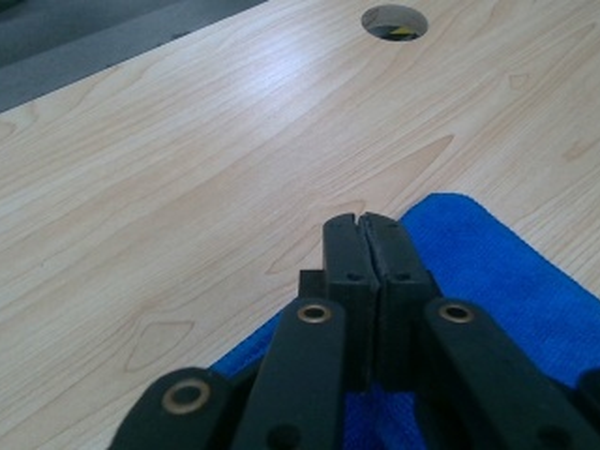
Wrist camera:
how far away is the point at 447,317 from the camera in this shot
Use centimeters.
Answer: 7.1 cm
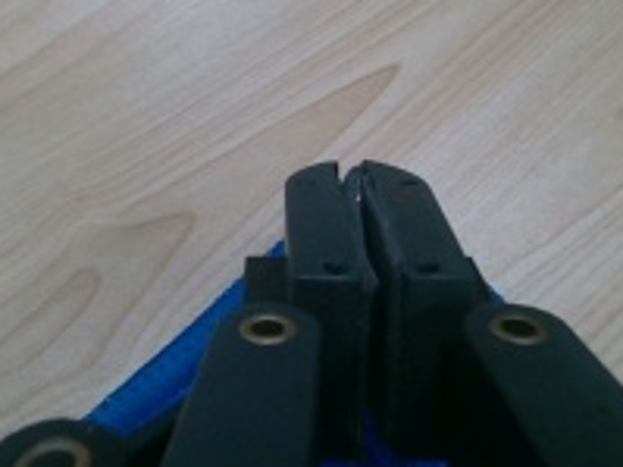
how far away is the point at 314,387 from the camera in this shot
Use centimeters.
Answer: 6.5 cm
